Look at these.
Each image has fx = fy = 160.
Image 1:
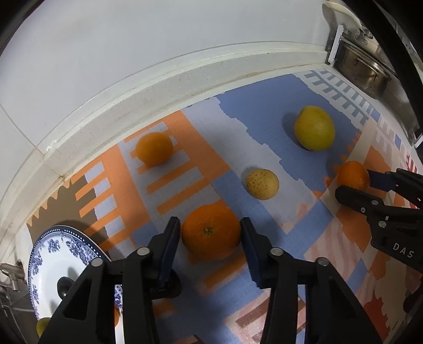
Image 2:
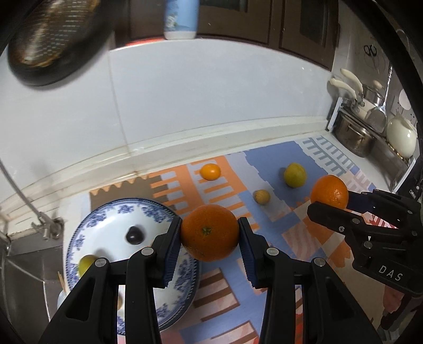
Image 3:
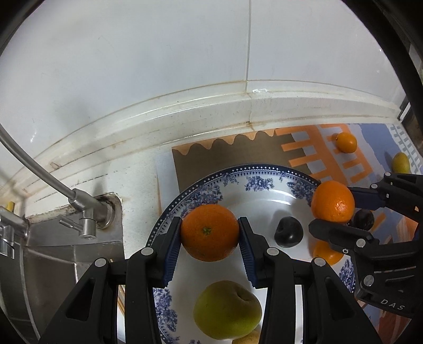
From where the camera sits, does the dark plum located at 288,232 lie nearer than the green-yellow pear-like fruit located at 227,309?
no
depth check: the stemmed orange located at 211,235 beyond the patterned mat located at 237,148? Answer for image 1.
no
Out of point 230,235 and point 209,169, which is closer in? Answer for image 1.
point 230,235
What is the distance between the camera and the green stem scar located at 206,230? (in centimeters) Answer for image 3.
9.4
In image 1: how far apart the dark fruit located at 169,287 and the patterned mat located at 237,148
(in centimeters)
13.9
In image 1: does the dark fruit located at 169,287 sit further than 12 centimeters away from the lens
no
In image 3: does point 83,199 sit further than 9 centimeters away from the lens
yes
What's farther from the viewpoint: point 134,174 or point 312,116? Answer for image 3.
point 312,116
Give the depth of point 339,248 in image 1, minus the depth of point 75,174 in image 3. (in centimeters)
-8.6
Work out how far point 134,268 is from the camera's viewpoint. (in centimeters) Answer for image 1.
6.2
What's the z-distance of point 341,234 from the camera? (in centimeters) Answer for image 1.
11.3
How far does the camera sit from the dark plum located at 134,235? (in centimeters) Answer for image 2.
20.0
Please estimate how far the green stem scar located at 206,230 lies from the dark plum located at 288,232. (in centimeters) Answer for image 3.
7.2
